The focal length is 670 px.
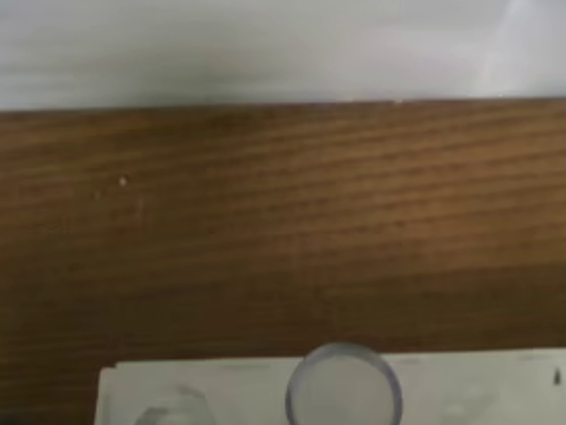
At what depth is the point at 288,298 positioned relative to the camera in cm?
24.1

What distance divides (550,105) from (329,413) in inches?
8.20

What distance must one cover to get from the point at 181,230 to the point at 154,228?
0.01 meters

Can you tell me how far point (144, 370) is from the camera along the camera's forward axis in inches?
5.34

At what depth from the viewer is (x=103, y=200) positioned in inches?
10.38

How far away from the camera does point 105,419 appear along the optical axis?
0.435 feet

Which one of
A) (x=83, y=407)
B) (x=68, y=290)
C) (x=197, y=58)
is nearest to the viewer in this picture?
(x=83, y=407)

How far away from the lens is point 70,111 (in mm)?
285

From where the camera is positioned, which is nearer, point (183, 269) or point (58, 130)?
point (183, 269)

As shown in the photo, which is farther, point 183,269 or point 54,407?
point 183,269

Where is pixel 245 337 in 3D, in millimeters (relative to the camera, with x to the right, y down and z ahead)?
(-13, 44, 234)

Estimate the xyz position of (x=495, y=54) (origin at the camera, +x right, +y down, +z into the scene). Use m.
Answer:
(0.087, -0.065, 0.267)

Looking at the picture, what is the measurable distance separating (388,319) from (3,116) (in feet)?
0.59

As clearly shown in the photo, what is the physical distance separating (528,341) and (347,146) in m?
0.10

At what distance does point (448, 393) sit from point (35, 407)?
0.15 m

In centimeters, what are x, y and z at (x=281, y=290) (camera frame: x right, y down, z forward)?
(0.0, 2.8, 24.3)

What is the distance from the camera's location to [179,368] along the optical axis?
0.14 metres

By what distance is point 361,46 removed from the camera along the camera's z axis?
26.1 centimetres

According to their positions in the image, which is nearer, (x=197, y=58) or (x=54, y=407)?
(x=54, y=407)

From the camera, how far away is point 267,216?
0.850 ft

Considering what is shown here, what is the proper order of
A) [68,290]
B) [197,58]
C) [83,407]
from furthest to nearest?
1. [197,58]
2. [68,290]
3. [83,407]

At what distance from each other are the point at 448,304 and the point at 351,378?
4.52 inches

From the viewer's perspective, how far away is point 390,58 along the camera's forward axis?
0.27 meters
